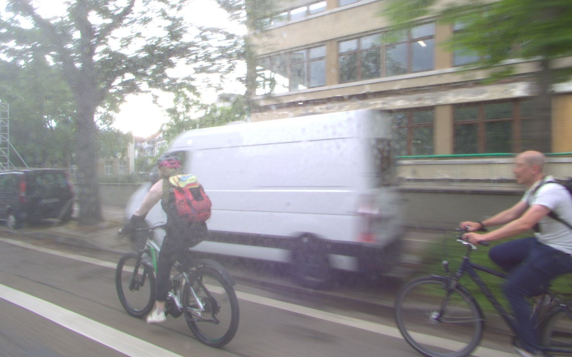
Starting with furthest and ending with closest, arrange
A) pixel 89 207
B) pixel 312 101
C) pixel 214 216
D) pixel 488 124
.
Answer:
1. pixel 312 101
2. pixel 488 124
3. pixel 89 207
4. pixel 214 216

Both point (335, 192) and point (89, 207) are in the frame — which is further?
point (89, 207)

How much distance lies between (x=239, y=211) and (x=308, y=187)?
4.12 ft

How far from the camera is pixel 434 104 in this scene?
16958mm

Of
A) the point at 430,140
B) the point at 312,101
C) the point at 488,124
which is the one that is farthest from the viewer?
the point at 430,140

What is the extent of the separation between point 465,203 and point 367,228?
16.2 feet

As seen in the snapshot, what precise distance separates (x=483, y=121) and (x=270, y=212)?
1470 centimetres

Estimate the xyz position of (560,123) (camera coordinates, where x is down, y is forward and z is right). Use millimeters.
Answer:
(-638, 4246, 3331)

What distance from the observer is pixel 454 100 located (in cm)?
1648

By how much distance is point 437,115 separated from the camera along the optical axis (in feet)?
55.6

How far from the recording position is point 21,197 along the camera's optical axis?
10006 millimetres

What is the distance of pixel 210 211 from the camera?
2.94m

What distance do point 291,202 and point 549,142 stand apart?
3.31m

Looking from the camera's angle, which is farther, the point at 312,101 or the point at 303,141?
the point at 312,101

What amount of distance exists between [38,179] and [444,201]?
12345 millimetres

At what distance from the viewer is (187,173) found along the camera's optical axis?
3.13 metres

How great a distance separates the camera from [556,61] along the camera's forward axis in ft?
13.9

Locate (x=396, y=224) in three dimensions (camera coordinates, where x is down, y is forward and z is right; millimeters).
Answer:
(681, 5337, 1702)

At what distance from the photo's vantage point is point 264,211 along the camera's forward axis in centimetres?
526

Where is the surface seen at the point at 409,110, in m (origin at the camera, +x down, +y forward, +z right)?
(-3.38, 17.76, 6.33)

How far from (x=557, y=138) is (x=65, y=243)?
9653 millimetres

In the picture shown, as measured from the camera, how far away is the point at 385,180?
4.50 metres

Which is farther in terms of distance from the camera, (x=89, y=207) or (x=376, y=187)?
(x=89, y=207)
